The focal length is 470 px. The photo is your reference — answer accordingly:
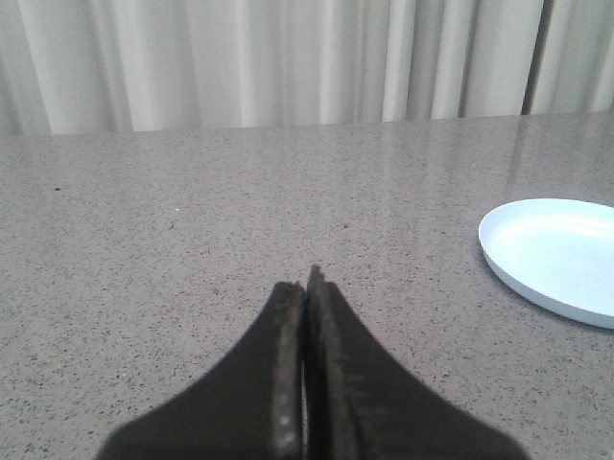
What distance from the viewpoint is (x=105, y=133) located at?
75.5 cm

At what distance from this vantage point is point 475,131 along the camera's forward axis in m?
0.74

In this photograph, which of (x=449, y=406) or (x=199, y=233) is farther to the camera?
(x=199, y=233)

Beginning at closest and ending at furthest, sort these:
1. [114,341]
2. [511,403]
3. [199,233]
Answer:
[511,403], [114,341], [199,233]

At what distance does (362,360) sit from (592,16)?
0.87 meters

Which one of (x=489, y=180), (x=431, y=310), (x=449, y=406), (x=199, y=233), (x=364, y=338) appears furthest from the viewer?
(x=489, y=180)

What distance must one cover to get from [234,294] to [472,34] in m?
0.60

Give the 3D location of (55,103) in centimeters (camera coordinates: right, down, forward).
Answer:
(-38.6, -16.2, 72.6)

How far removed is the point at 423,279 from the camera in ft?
1.34

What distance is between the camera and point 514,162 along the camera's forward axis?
2.081 feet

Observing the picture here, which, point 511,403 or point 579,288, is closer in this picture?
point 511,403

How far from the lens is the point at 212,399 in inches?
2.66

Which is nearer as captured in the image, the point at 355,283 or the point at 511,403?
the point at 511,403

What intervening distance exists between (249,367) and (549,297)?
34.0 cm

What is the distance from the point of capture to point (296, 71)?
0.75 meters

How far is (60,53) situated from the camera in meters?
0.70

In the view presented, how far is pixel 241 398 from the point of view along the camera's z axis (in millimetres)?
68

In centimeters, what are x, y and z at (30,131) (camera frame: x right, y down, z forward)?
(-44.7, -12.4, 76.4)

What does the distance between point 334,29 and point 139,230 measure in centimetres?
42.7

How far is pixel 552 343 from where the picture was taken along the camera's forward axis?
340mm

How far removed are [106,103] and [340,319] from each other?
757 mm

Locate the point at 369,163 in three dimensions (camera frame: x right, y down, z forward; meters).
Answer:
(0.084, -0.062, 0.637)

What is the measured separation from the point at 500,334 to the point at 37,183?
0.55m
